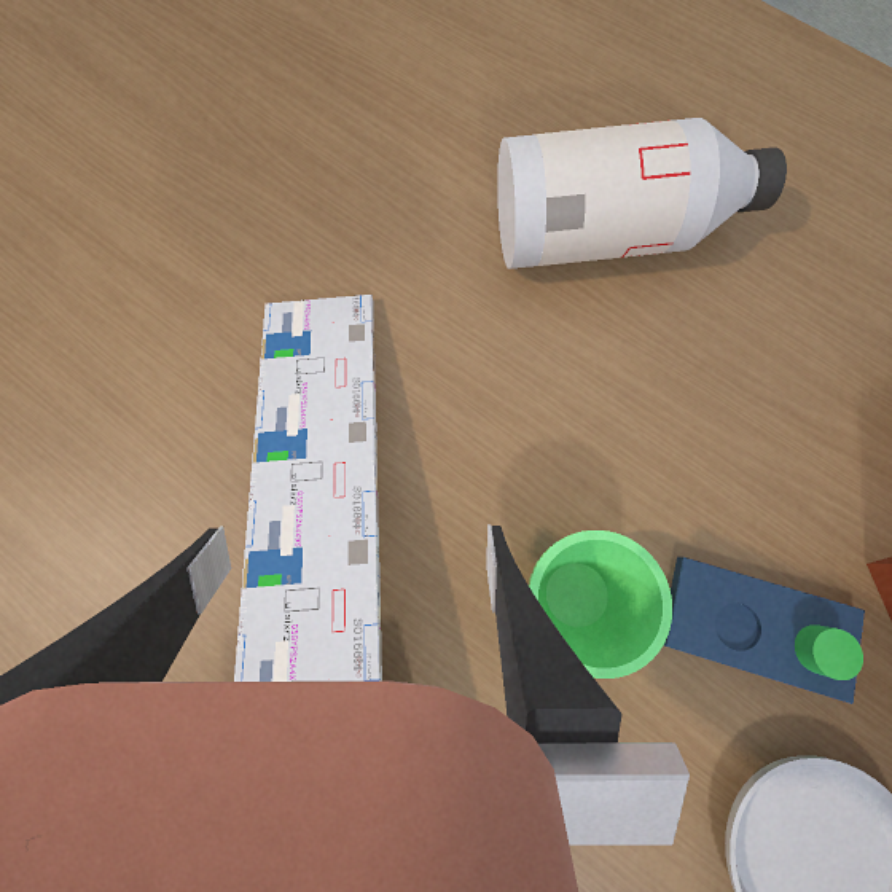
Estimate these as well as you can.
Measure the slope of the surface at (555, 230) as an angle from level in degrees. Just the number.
61
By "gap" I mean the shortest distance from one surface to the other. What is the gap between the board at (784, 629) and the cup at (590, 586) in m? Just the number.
0.022
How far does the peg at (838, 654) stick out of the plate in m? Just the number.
0.013
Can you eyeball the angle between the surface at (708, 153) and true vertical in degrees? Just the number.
79
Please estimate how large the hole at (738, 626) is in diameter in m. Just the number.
0.022
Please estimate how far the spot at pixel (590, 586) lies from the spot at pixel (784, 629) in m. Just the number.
0.093
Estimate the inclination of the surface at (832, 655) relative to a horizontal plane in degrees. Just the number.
0
